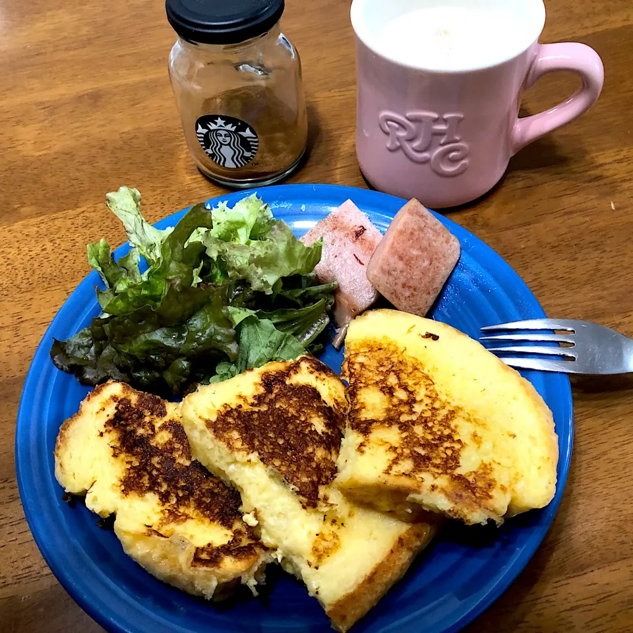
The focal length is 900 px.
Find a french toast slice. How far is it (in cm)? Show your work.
Position in the image: (441, 424)
Edge pixels: (346, 351), (546, 504)
Size in pixels = √((546 − 346)² + (504 − 351)²) = 252 px
Physical size ≈ 9.6 cm
Distance = focal length × physical size / size in pixels = 900 × 9.6 / 252 = 34.3 cm
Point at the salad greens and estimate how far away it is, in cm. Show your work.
Position in the image: (199, 299)
Edge pixels: (55, 341), (318, 262)
Size in pixels = √((318 − 55)² + (341 − 262)²) = 275 px
Physical size ≈ 11.6 cm
Distance = focal length × physical size / size in pixels = 900 × 11.6 / 275 = 38.0 cm
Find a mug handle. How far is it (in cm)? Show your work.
Position in the image: (570, 107)
Edge pixels: (513, 155), (588, 46)
Size in pixels = √((588 − 513)² + (155 − 46)²) = 132 px
Physical size ≈ 5.8 cm
Distance = focal length × physical size / size in pixels = 900 × 5.8 / 132 = 39.5 cm
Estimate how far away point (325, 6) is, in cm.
54.7
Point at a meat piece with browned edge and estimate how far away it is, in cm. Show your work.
Position in the image: (346, 260)
Edge pixels: (338, 345), (343, 202)
Size in pixels = √((343 − 338)² + (345 − 202)²) = 143 px
Physical size ≈ 6.3 cm
Distance = focal length × physical size / size in pixels = 900 × 6.3 / 143 = 39.7 cm
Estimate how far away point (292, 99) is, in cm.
43.2
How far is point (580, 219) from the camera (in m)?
0.435
